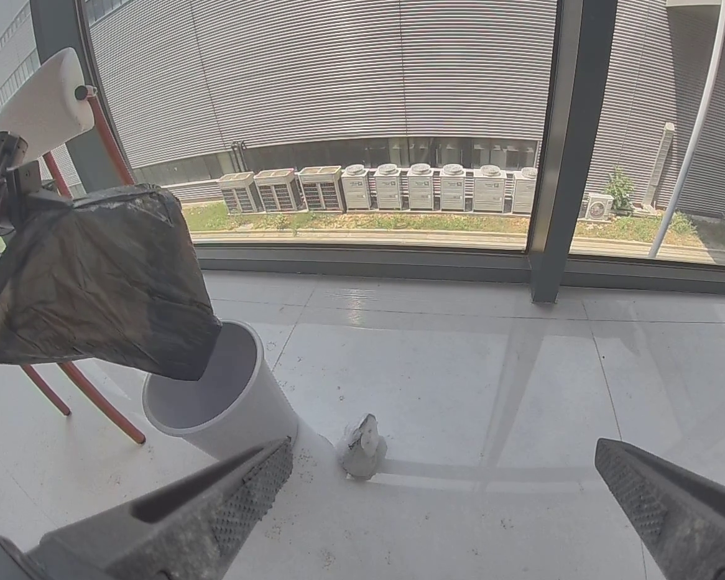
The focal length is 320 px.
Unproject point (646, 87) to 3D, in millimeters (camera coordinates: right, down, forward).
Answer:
(633, -491, 479)

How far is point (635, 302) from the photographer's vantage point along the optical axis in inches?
27.45

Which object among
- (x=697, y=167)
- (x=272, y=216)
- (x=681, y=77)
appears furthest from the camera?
(x=272, y=216)

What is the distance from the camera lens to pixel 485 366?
0.67m

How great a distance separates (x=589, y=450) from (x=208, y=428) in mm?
652

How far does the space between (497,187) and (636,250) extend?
19.13 inches

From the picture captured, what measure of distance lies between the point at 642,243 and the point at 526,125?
0.52m

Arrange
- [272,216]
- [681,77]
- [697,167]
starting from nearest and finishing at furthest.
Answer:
1. [681,77]
2. [697,167]
3. [272,216]

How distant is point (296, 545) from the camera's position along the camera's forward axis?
0.48 meters

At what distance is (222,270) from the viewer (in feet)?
3.75

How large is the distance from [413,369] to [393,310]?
19.7cm

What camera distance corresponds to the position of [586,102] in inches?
17.68

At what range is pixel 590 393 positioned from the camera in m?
0.55

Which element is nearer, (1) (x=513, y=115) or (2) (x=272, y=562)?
(2) (x=272, y=562)

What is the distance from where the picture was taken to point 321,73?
72.1cm

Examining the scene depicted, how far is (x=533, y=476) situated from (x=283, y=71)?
1.07 metres

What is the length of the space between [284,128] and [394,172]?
0.33 metres

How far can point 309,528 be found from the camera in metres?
0.50

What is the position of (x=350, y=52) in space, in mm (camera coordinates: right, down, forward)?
(-55, -558, 671)

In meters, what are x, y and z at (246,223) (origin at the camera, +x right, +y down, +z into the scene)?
(-0.396, -0.220, 1.083)

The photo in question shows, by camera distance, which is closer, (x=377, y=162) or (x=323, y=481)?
(x=323, y=481)

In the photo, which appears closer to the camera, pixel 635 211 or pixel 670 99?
pixel 670 99

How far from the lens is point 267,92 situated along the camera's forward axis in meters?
0.79
